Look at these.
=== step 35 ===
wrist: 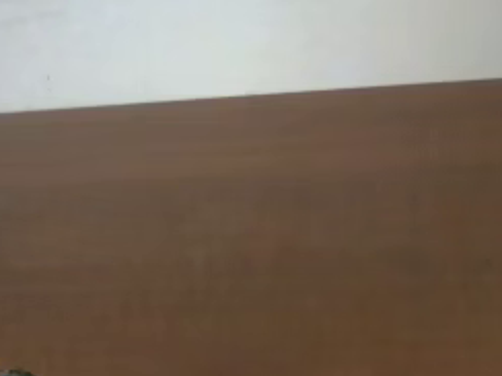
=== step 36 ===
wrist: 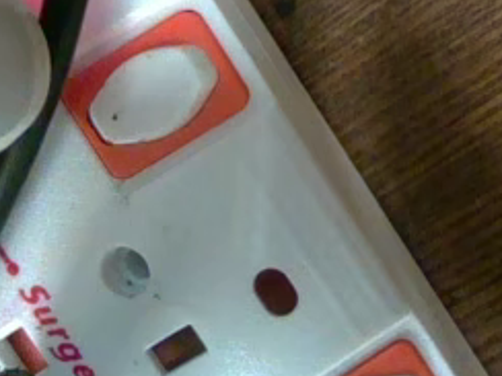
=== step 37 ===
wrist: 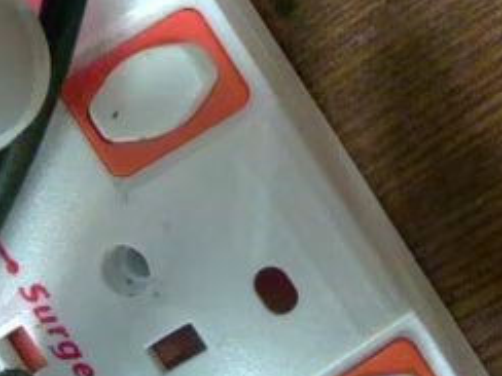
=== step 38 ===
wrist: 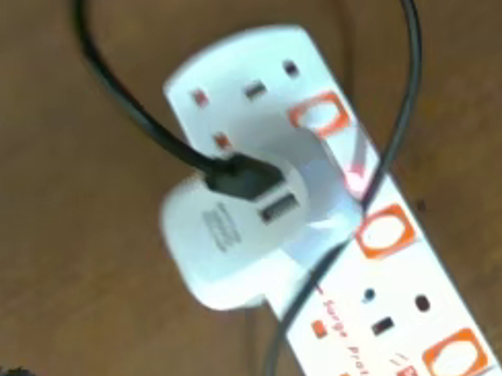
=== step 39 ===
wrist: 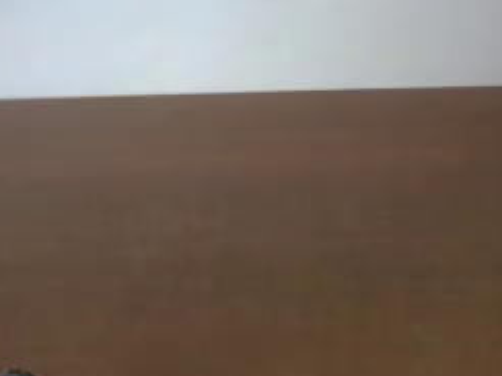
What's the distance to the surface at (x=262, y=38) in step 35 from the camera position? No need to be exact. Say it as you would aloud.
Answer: Sixty-one centimetres.
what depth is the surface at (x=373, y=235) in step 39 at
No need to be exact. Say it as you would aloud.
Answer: Forty-two centimetres.
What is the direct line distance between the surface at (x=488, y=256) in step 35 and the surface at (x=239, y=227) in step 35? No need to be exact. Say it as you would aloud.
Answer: Seventeen centimetres.
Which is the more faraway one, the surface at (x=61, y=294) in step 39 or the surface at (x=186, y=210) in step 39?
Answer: The surface at (x=186, y=210) in step 39.
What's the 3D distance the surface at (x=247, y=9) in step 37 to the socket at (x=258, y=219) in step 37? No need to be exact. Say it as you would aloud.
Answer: Three centimetres.
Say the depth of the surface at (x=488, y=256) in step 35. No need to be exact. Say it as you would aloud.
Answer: Thirty-eight centimetres.
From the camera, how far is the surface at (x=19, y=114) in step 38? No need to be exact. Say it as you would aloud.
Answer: Thirty-six centimetres.
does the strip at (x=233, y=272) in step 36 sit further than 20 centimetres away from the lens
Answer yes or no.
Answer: No.
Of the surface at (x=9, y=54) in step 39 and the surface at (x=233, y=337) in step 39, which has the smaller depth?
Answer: The surface at (x=233, y=337) in step 39.
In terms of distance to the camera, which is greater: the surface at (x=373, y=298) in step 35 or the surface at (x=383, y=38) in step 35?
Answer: The surface at (x=383, y=38) in step 35.
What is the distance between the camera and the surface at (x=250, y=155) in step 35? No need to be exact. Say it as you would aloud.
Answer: Fifty-four centimetres.
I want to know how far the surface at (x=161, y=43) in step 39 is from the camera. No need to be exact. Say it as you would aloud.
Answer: Sixty-three centimetres.
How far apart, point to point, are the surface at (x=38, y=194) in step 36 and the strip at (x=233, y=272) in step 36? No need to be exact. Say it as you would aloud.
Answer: Three centimetres.
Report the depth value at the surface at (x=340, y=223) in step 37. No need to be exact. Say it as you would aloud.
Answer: Nine centimetres.
